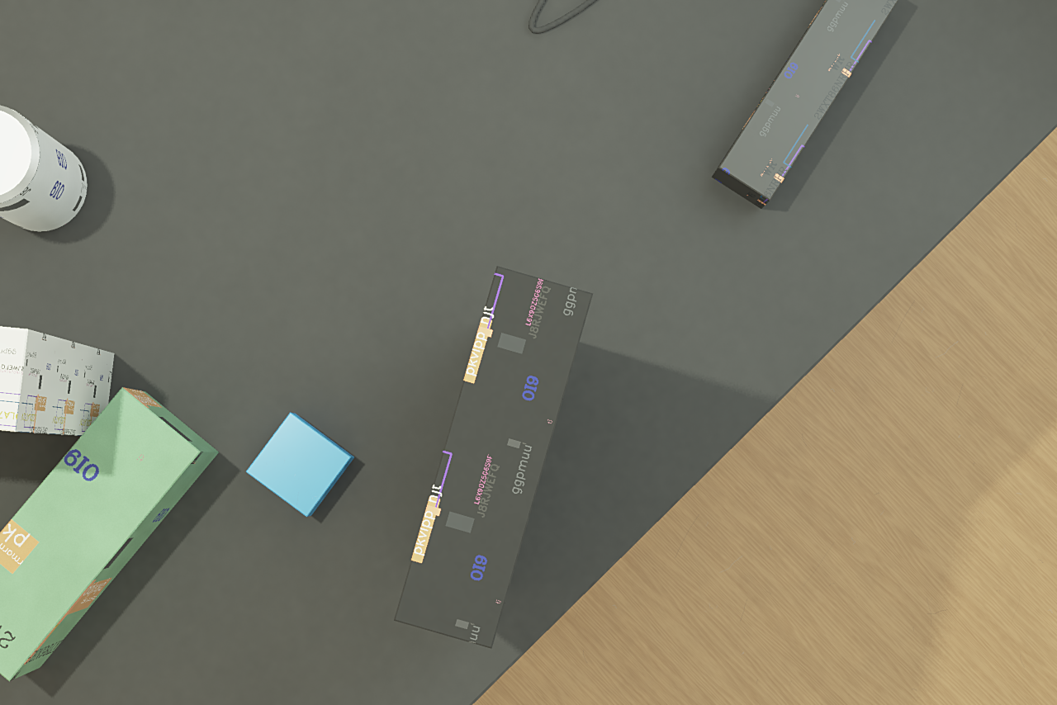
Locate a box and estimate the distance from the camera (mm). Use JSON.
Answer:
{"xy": [90, 522], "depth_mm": 1010}

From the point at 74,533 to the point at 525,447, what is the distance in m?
0.378

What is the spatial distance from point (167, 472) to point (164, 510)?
0.181ft

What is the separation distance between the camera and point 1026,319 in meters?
1.758

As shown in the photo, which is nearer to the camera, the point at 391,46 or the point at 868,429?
the point at 391,46

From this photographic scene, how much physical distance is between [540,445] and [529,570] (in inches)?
12.11

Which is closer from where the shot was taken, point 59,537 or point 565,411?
point 59,537

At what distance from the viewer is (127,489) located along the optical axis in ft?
3.319

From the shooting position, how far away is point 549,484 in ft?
3.564

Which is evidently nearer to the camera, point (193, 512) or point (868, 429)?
point (193, 512)

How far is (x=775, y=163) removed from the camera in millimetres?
1069

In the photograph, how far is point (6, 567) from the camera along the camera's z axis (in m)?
1.006

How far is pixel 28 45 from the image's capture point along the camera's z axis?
110.2 centimetres

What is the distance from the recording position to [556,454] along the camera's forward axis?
108.8 cm

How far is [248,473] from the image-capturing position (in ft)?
3.466

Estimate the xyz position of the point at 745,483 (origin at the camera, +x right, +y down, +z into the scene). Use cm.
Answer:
(25.0, 15.1, 173.8)

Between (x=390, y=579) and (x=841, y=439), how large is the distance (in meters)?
0.811

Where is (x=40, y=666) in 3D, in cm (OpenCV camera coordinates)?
(-34.6, 22.3, 107.0)
